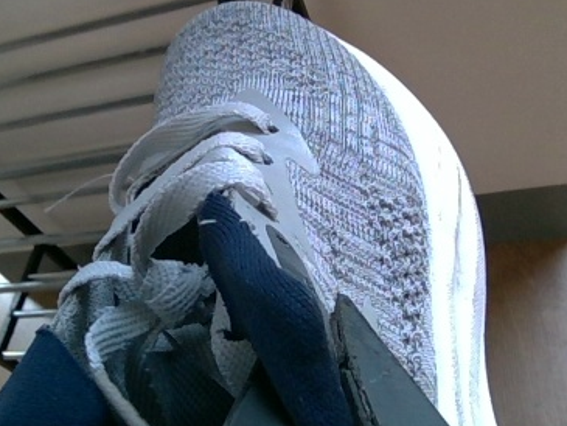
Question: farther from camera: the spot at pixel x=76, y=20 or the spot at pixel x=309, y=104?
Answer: the spot at pixel x=76, y=20

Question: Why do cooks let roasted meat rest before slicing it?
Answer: Resting helps the meat keep more of its juices when it is cut.

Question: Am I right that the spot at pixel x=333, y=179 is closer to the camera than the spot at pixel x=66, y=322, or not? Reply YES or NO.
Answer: NO

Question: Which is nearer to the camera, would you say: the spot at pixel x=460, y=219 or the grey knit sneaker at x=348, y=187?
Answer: the grey knit sneaker at x=348, y=187

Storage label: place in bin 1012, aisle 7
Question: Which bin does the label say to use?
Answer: Bin 1012

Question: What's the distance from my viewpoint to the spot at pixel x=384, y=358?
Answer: around 3.2 in

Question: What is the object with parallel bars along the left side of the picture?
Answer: It is a metal rack with thin bars.

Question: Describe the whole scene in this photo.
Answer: A grey knit sneaker with white laces and a white sole fills most of the view, with dark blue gripper fingers at its laces. A metal rack with thin bars is on the left. A plain wall is behind, and a bit of brown floor shows on the right.

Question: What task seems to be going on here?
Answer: The gripper seems to be handling a sneaker next to a rack, perhaps to put it away or take it out.

